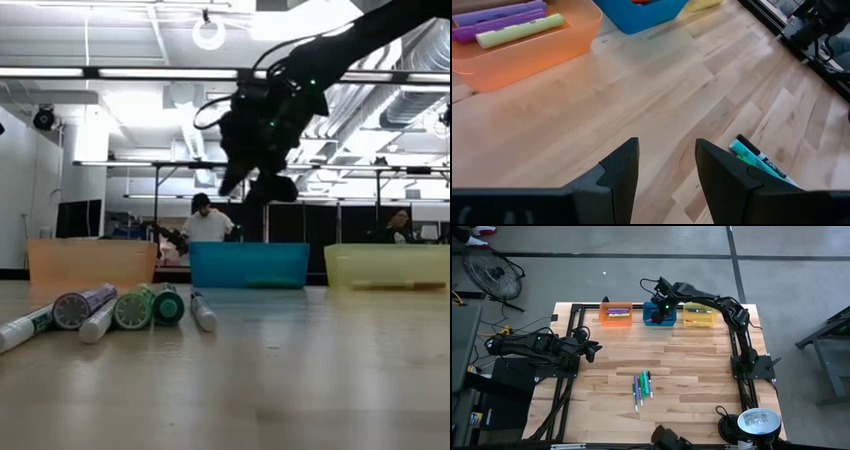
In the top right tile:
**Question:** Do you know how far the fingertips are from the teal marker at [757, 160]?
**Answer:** ~10.9 in

